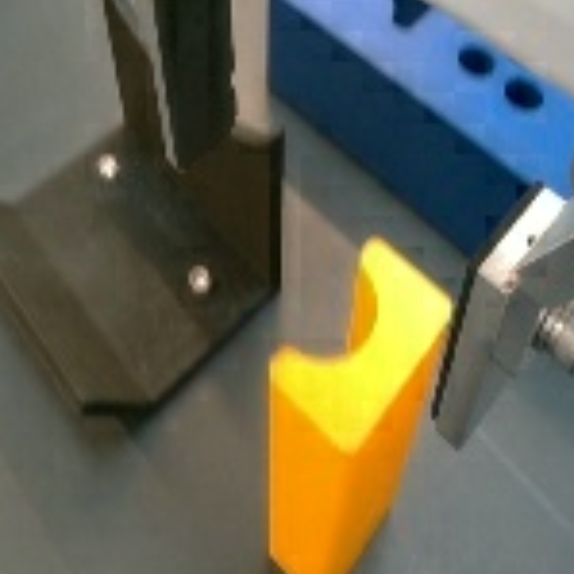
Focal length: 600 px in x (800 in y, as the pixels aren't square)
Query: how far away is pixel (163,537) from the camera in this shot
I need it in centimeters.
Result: 23.5 cm
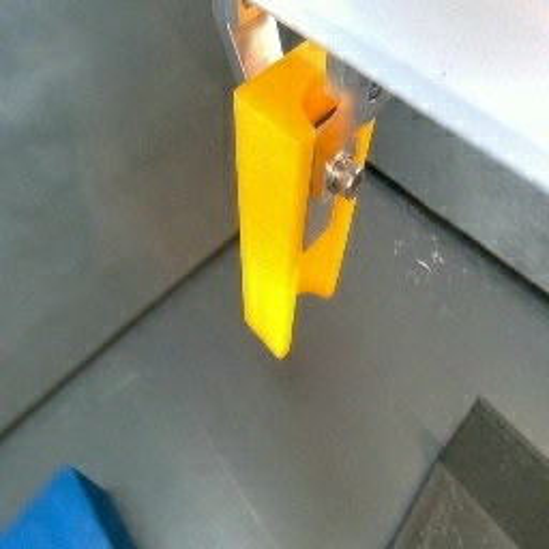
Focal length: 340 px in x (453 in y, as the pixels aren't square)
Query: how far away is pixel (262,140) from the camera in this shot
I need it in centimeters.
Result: 11.6 cm
